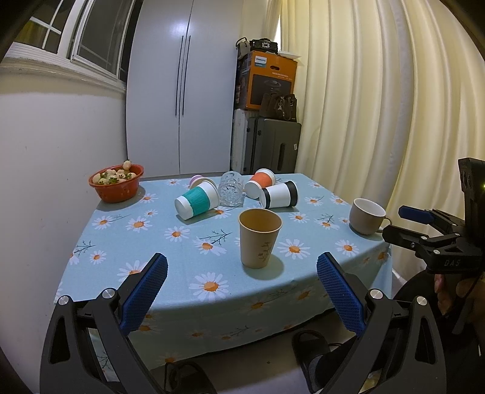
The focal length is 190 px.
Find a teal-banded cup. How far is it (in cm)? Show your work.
Pixel: (201, 198)
Endpoints: (175, 208), (217, 191)
Size in the image = √((217 − 175)² + (208 − 191)²) = 45 px
True size ≈ 10.6 cm
Depth = focal length × true size / size in the image = 190 × 10.6 / 45 = 44.8 cm
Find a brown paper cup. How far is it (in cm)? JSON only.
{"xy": [258, 249], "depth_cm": 28.5}
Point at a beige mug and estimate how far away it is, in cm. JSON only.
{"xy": [366, 216], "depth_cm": 38.6}
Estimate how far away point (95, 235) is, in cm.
32.0
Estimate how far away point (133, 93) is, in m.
1.220
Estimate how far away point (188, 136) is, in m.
1.597
